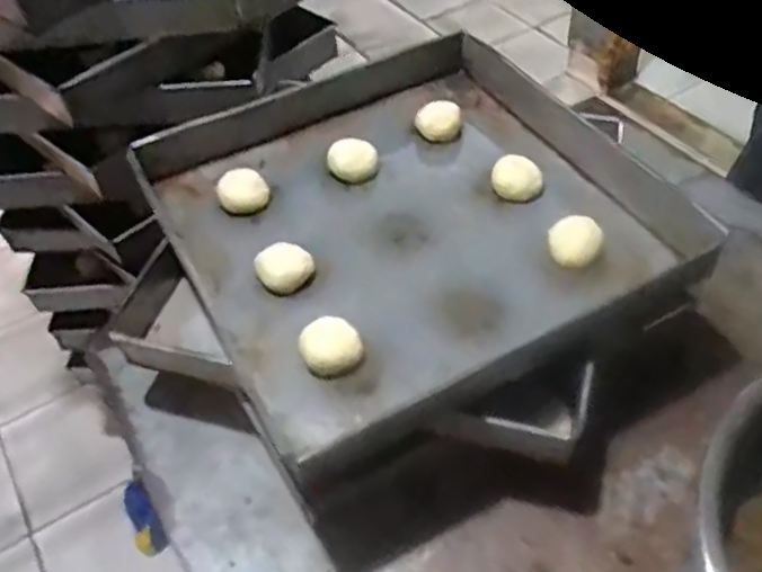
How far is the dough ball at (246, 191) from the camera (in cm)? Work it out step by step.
Opposite edges: (215, 191), (270, 191)
Real size ≈ 6.2 cm
Apparent size = 270 − 215 = 55 px
Focal length ≈ 730 px
Depth = focal length × real size / apparent size = 730 × 6.2 / 55 = 82.3 cm
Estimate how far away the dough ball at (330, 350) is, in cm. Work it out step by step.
Opposite edges: (297, 346), (363, 346)
Real size ≈ 6.1 cm
Apparent size = 363 − 297 = 66 px
Depth = focal length × real size / apparent size = 730 × 6.1 / 66 = 67.5 cm
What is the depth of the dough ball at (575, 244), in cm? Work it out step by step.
Opposite edges: (547, 239), (604, 239)
Real size ≈ 5.8 cm
Apparent size = 604 − 547 = 57 px
Depth = focal length × real size / apparent size = 730 × 5.8 / 57 = 74.3 cm
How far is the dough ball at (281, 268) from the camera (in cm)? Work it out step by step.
Opposite edges: (254, 268), (315, 268)
Real size ≈ 6.2 cm
Apparent size = 315 − 254 = 61 px
Depth = focal length × real size / apparent size = 730 × 6.2 / 61 = 74.2 cm
